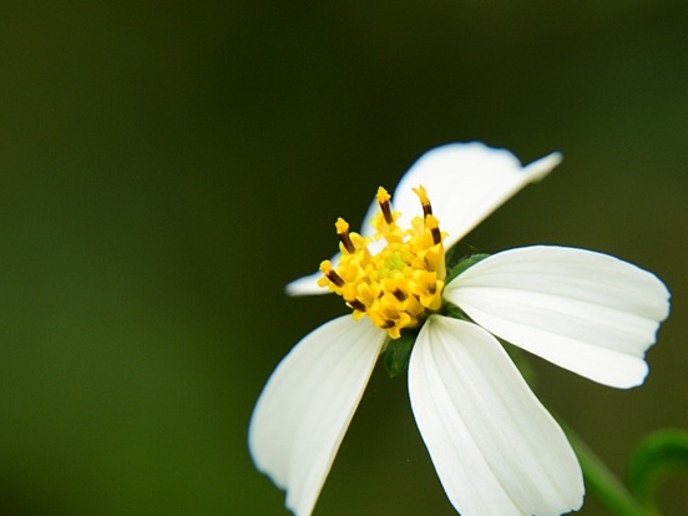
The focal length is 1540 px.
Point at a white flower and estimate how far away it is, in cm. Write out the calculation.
Location: (451, 349)
Edge pixels: (253, 458), (616, 259)
Span in the image = sqrt((616 - 253)**2 + (458 - 259)**2) = 414 px
True span ~ 2.7 cm
Depth = focal length * true span / span in the image = 1540 * 2.7 / 414 = 10.0 cm
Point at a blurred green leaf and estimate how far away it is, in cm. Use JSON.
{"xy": [674, 460], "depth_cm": 10.3}
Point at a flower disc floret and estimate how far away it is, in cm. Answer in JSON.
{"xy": [390, 268], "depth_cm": 10.9}
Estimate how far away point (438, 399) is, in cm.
10.1
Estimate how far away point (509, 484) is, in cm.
9.7
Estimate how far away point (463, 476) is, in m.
0.098
